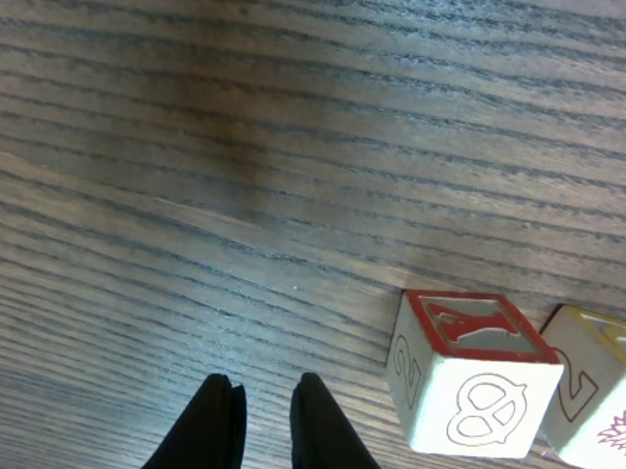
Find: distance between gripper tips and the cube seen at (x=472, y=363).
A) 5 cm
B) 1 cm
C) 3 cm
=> A
